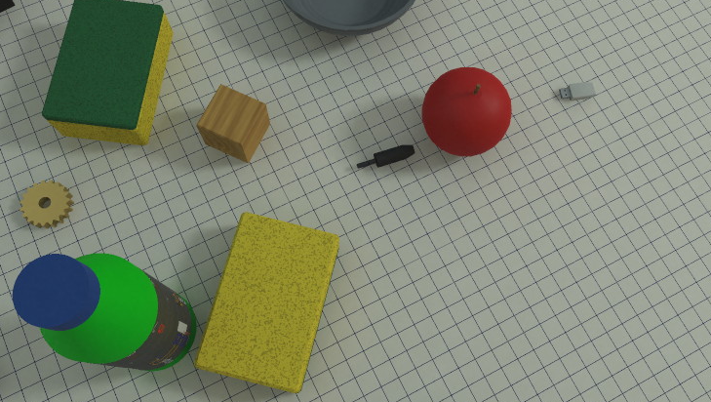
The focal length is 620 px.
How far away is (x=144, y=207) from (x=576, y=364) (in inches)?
12.05

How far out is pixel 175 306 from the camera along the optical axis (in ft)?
1.15

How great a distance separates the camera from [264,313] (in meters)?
0.38

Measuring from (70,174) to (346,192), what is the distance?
0.19 meters

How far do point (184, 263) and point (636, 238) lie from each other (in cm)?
31.0

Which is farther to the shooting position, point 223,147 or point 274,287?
point 223,147

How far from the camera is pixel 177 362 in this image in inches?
15.49

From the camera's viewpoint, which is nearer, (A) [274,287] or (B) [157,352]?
(B) [157,352]

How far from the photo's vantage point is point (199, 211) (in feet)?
1.40

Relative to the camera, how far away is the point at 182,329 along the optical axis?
36.6cm

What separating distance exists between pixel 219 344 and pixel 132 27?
0.22 meters

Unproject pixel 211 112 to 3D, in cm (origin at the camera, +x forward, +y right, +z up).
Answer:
(41.1, -9.5, 5.8)

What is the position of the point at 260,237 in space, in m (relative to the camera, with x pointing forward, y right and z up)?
(0.392, -0.060, -0.023)

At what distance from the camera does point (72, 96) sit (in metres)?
0.41

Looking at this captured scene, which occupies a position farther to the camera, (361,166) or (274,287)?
(361,166)

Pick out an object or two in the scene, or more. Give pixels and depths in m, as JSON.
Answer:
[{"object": "sponge", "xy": [268, 302], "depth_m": 0.380}, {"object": "block", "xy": [234, 123], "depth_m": 0.409}, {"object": "plug", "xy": [389, 156], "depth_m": 0.431}]

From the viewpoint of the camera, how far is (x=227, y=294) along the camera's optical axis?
0.38 m

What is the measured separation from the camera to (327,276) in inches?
15.23
